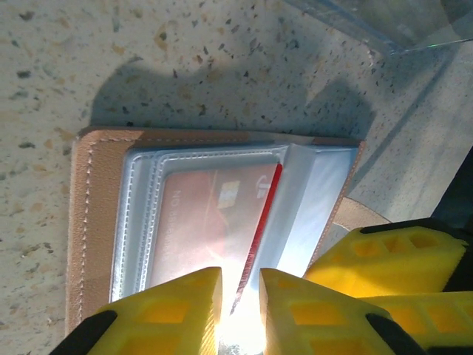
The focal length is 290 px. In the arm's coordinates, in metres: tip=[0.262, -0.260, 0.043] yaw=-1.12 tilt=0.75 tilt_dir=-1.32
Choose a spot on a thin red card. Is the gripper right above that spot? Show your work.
Thin red card: at (215, 230)
Going straight down, the gripper lands at: (201, 245)
Offset right in the image ≈ 0.007 m
Offset up in the image ≈ 0.002 m
Image right, in the arm's axes = (cos(yaw), sin(yaw)) = (cos(-1.12), sin(-1.12)) = (0.436, -0.900)
Image up, in the arm's axes = (-sin(yaw), cos(yaw)) = (0.900, 0.436)
Move = offset right * image right + offset up * image up = 0.007 * (0.436, -0.900) + 0.002 * (0.900, 0.436) = (0.005, -0.005) m
Goal = tip + move = (0.262, -0.260) + (0.005, -0.005) = (0.267, -0.265) m
Length of the move = sqrt(0.005^2 + (-0.005)^2) = 0.007 m
Lined up (within 0.02 m)? 0.007 < 0.02, so yes
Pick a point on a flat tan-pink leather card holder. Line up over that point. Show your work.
Flat tan-pink leather card holder: at (92, 222)
Going straight down, the gripper lands at: (201, 245)
Offset right in the image ≈ -0.030 m
Offset up in the image ≈ 0.026 m
Image right, in the arm's axes = (cos(yaw), sin(yaw)) = (cos(-1.12), sin(-1.12)) = (0.436, -0.900)
Image up, in the arm's axes = (-sin(yaw), cos(yaw)) = (0.900, 0.436)
Move = offset right * image right + offset up * image up = -0.030 * (0.436, -0.900) + 0.026 * (0.900, 0.436) = (0.010, 0.038) m
Goal = tip + move = (0.262, -0.260) + (0.010, 0.038) = (0.272, -0.222) m
Length of the move = sqrt(0.010^2 + 0.038^2) = 0.039 m
Lined up before the move (within 0.02 m)? 0.039 >= 0.02, so no
